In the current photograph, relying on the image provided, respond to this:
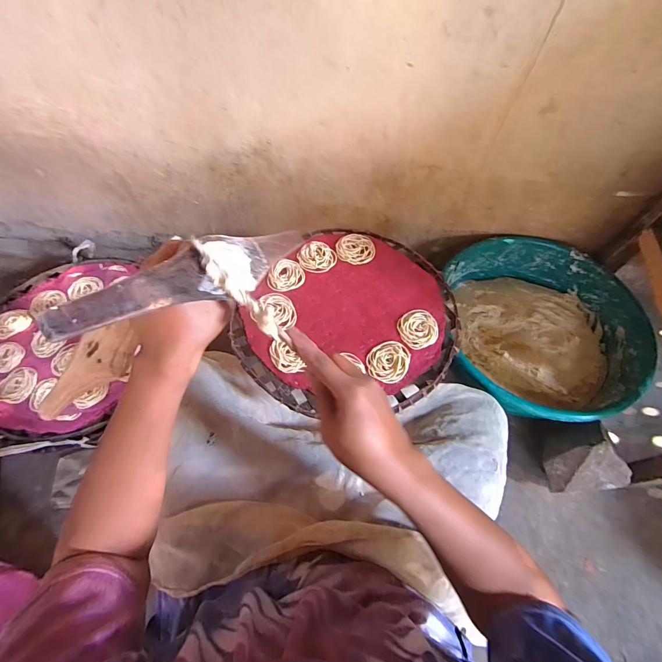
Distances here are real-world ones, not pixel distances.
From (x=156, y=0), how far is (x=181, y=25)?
0.040 m

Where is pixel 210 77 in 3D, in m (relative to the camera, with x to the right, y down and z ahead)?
(-0.207, -0.436, 0.623)

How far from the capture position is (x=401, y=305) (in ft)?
2.112

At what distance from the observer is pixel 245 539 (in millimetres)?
473

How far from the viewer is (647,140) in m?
0.658

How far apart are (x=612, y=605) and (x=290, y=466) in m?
0.643

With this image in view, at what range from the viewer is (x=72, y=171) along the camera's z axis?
32.14 inches

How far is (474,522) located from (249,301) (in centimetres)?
28.9

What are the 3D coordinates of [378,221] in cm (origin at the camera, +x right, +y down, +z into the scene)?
(11.3, -26.0, 86.7)

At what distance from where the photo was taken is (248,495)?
0.497 meters

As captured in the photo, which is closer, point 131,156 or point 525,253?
point 131,156

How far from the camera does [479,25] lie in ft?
1.784

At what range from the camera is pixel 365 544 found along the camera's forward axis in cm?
46.4

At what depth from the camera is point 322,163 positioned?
758mm

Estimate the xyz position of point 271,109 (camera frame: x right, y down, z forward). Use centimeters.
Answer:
(-10.8, -40.5, 66.3)

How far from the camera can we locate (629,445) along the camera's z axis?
0.790 meters

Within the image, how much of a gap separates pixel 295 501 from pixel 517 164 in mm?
724

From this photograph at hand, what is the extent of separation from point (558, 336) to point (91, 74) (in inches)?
40.70

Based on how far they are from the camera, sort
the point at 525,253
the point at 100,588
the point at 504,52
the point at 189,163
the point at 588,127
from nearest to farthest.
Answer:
the point at 100,588, the point at 504,52, the point at 588,127, the point at 189,163, the point at 525,253

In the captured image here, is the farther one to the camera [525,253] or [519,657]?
[525,253]

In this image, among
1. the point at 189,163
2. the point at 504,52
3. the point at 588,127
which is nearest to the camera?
the point at 504,52

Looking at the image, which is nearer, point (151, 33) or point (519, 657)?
point (519, 657)

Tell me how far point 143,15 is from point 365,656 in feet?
2.788
